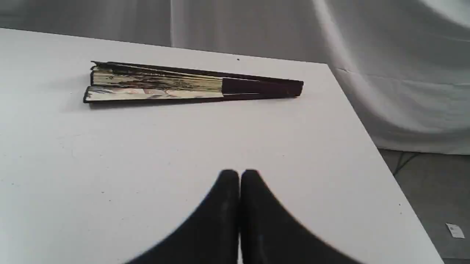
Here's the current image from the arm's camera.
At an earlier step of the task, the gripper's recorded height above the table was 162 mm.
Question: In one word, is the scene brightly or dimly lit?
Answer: Brightly

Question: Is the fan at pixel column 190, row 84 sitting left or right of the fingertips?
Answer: Left.

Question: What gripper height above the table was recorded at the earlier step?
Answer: 162 mm

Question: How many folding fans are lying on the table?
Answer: One fan

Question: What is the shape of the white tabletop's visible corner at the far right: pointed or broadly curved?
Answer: The corner is pointed.

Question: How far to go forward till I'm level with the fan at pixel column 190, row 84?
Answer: 40.7 centimetres.

